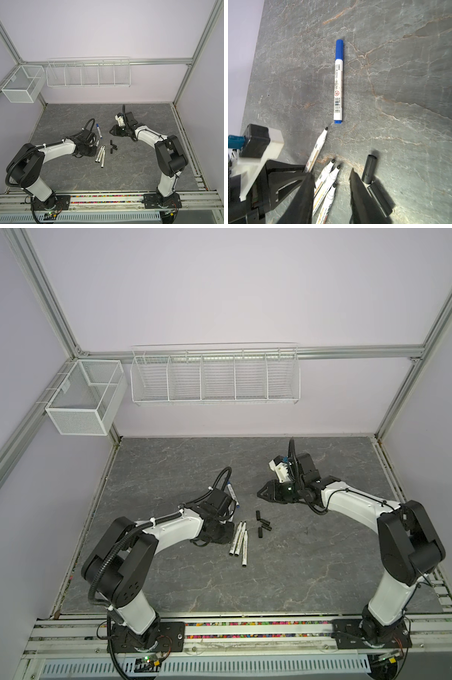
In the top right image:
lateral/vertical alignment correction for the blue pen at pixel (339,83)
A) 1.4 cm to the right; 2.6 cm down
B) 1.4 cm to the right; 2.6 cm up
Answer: B
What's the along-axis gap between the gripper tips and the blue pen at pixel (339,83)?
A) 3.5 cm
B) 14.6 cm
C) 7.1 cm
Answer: B
